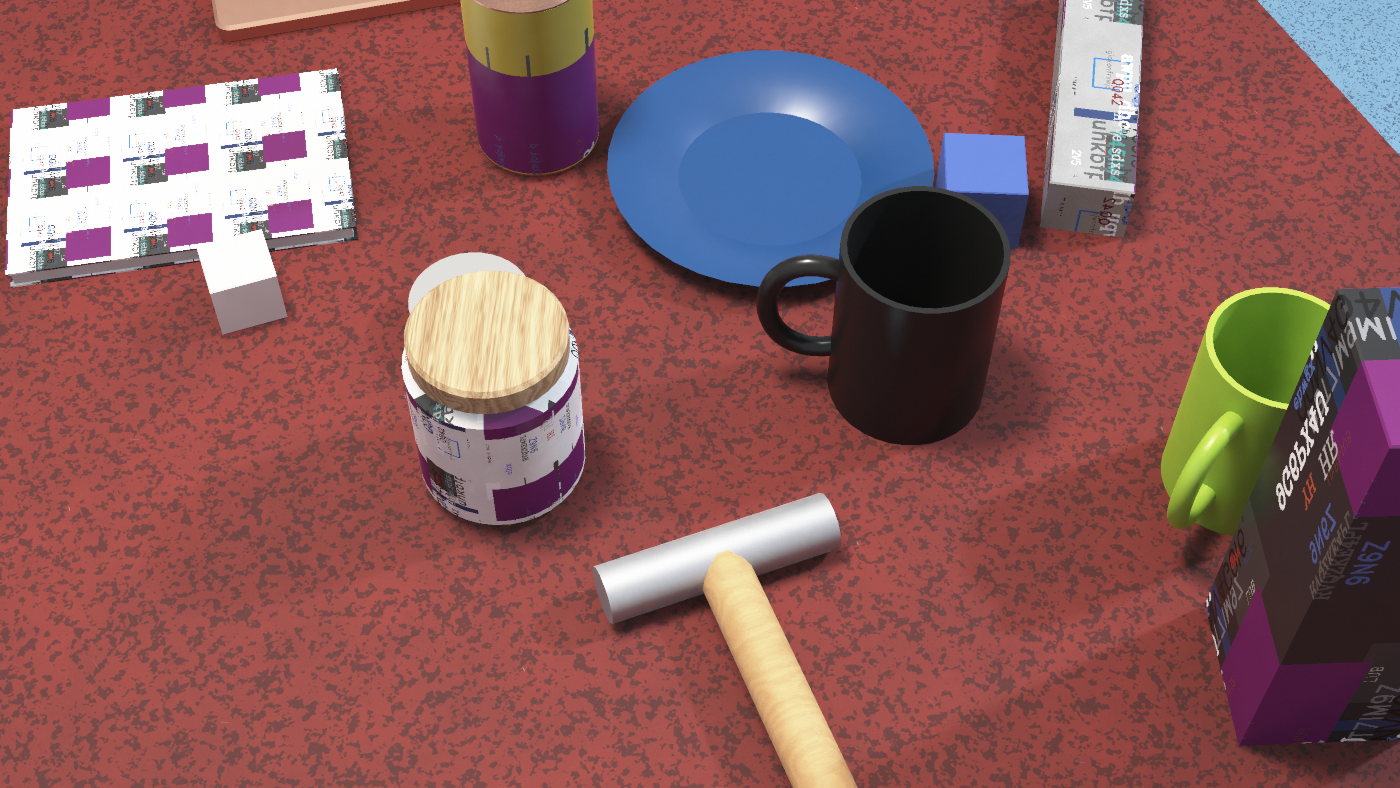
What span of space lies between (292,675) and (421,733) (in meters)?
0.065

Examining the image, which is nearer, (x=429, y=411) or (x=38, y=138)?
(x=429, y=411)

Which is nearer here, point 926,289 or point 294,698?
point 294,698

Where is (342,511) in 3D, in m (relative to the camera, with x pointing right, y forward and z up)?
(-0.167, 0.885, -0.055)

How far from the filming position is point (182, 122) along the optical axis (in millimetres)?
1025

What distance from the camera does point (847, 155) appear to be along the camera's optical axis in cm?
102.1

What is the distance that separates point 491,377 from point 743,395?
0.537 feet

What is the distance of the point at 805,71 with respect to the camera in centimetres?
104.7

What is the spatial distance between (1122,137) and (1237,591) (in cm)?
28.2

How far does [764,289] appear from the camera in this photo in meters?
0.881

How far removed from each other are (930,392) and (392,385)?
263mm

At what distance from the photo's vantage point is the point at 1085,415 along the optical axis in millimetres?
921

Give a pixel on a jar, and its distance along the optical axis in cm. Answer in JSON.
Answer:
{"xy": [494, 397], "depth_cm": 80.2}

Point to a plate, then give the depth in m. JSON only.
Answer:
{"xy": [759, 160], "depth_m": 1.018}

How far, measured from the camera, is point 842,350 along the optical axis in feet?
2.909

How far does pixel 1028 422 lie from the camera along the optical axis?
91.9cm

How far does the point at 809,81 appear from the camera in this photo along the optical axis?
1044 mm

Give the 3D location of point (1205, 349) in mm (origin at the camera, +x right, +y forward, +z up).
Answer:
(220, 823, 19)
